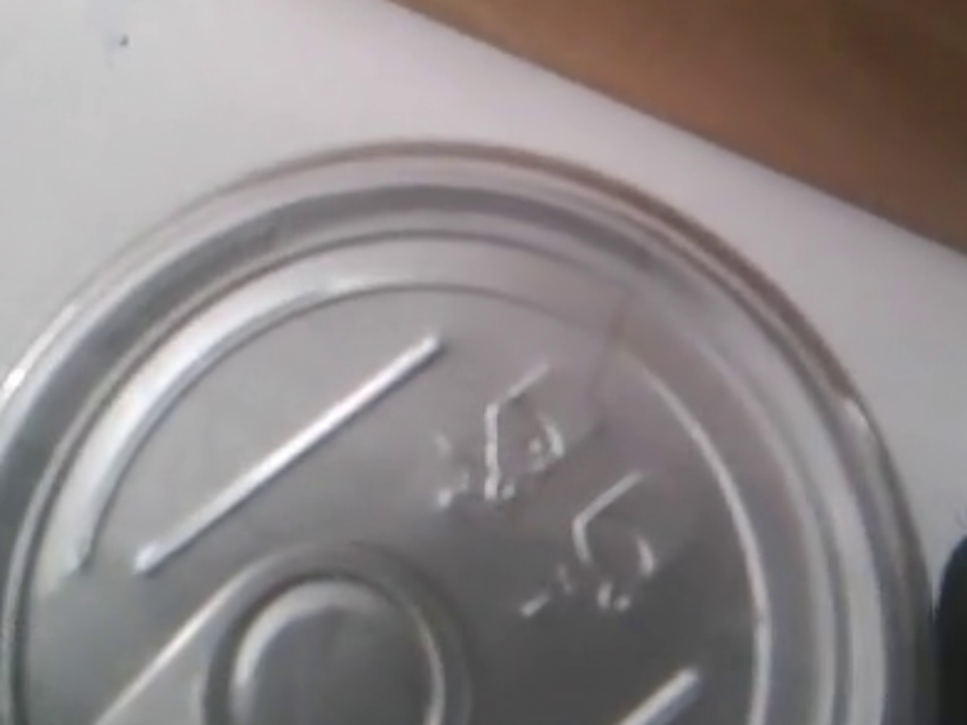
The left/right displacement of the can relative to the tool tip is 0.2cm left.
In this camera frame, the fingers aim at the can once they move up.
